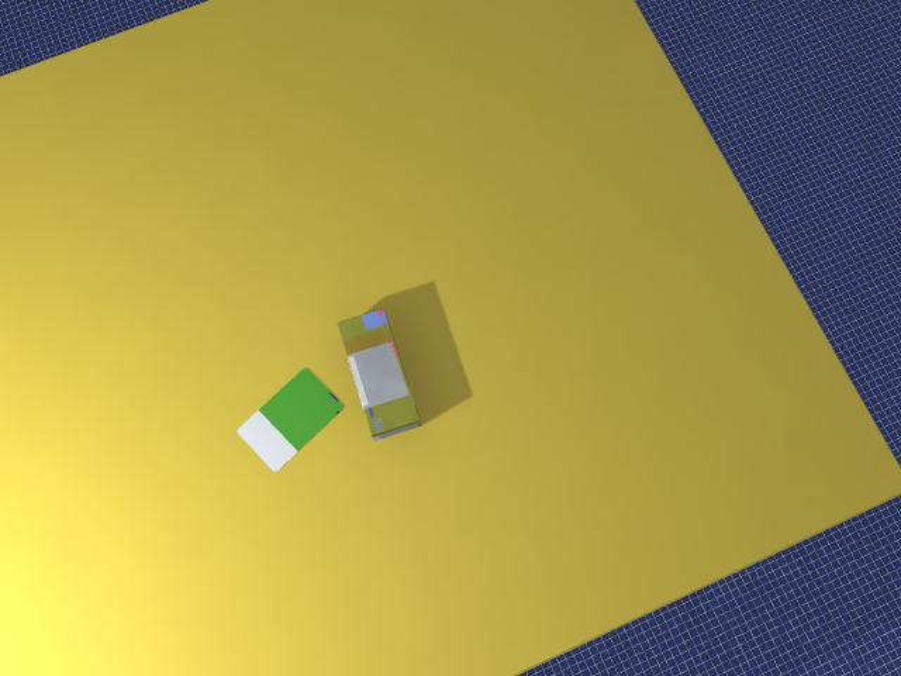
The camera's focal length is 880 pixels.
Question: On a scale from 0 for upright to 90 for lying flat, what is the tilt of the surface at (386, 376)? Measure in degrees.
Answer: 90°.

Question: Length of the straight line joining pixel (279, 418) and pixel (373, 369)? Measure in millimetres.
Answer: 102 mm.

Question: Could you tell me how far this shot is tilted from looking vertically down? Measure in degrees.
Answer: 15°.

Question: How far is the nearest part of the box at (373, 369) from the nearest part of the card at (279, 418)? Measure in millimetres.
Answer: 18 mm.

